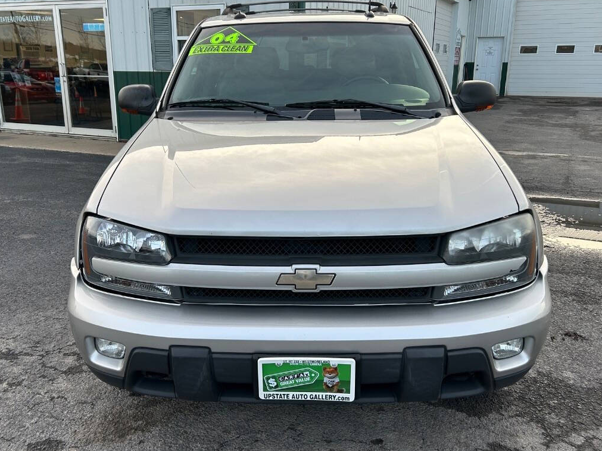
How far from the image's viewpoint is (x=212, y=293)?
6.39ft

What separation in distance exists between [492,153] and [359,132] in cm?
61

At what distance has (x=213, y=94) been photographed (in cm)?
308

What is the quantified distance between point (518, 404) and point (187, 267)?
5.54 feet

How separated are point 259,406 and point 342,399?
0.74 meters

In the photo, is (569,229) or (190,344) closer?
(190,344)

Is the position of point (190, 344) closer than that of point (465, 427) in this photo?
Yes

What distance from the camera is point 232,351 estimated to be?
1824 millimetres

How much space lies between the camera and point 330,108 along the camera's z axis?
2.88 m

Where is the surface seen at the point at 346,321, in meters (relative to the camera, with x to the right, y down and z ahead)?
(0.16, 0.33, 1.86)

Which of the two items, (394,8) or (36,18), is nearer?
(394,8)

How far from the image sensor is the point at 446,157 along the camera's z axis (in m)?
2.24

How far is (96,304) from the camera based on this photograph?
1.98 meters

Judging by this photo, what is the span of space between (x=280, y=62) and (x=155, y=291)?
5.75 ft

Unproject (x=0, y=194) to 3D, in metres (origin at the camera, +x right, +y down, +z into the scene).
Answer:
(-3.57, -0.37, 6.30)

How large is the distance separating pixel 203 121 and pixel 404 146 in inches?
43.1

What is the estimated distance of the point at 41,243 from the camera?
4646mm

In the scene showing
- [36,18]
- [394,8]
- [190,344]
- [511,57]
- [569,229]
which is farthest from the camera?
[511,57]

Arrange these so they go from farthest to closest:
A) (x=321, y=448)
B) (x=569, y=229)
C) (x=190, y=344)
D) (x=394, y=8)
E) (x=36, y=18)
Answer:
(x=36, y=18) > (x=569, y=229) > (x=394, y=8) > (x=321, y=448) > (x=190, y=344)

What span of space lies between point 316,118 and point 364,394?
1454 mm

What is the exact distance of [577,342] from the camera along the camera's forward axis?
9.98 ft

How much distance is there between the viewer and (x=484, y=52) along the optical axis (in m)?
20.3

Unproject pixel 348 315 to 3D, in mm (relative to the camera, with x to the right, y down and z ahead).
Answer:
(165, 314, 1888)
